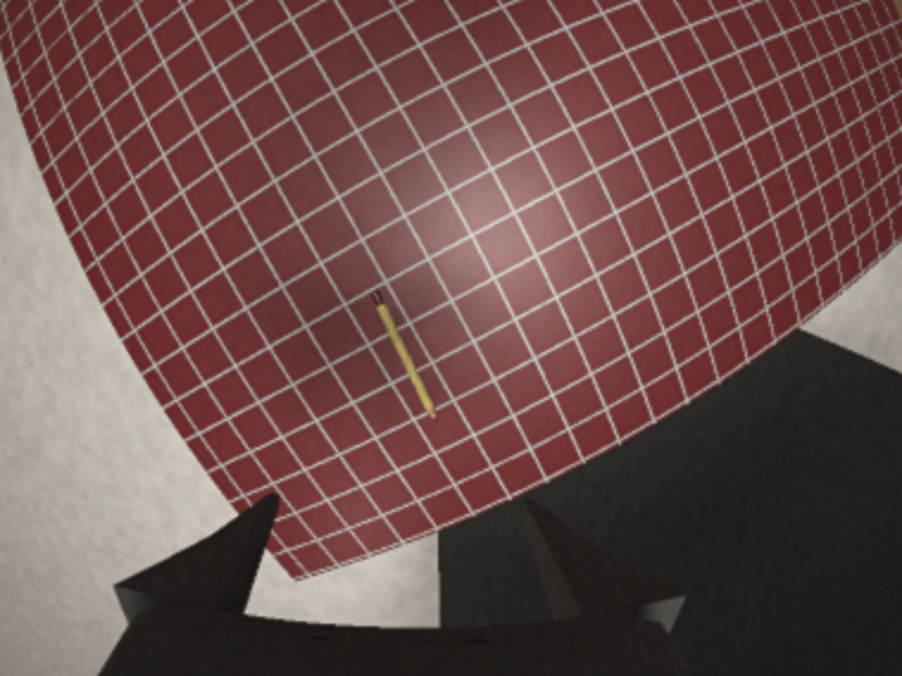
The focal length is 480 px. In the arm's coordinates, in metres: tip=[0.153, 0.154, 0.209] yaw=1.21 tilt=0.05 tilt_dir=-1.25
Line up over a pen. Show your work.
Pen: at (403, 351)
Going straight down, the gripper lands at: (415, 339)
Offset right in the picture ≈ -0.008 m
Offset up in the picture ≈ -0.007 m
Picture right, in the arm's axes = (cos(yaw), sin(yaw)) = (cos(1.21), sin(1.21)) = (0.353, 0.936)
Picture up, in the arm's axes = (-sin(yaw), cos(yaw)) = (-0.936, 0.353)
Move = offset right × picture right + offset up × picture up = -0.008 × (0.353, 0.936) + (-0.007) × (-0.936, 0.353) = (0.004, -0.010) m
Goal = tip + move = (0.153, 0.154) + (0.004, -0.010) = (0.157, 0.144) m
Distance to move = √(0.004² + (-0.010)²) = 0.011 m
Lined up before moving (within 0.02 m)? 0.011 < 0.02, so yes
